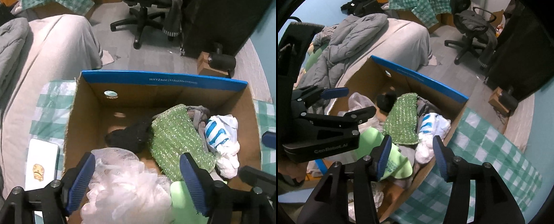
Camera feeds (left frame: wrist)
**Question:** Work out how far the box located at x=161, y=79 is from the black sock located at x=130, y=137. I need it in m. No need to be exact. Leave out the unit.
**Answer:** 0.08

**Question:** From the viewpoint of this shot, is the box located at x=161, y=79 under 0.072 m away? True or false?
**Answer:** False.

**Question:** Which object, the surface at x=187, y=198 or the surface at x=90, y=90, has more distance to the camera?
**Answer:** surface at x=90, y=90

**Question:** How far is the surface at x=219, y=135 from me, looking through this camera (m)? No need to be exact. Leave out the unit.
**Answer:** 0.17

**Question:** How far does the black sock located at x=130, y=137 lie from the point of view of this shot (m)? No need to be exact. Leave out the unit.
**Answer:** 0.19

